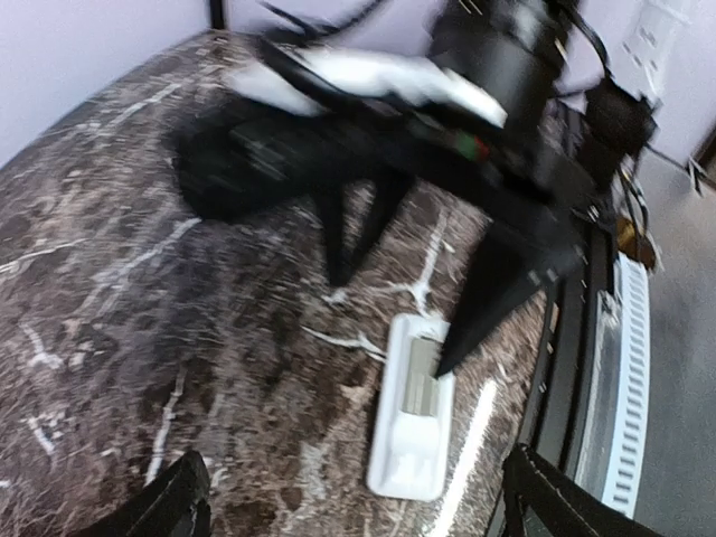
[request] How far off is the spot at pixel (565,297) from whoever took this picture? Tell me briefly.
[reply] 31.7 centimeters or so.
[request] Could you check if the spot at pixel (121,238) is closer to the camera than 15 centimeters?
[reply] no
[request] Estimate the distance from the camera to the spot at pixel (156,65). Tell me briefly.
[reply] Its depth is about 55.1 centimeters.
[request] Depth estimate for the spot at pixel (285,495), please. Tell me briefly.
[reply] Roughly 21.5 centimeters from the viewpoint.
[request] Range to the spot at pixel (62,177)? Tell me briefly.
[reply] 37.4 centimeters or so.
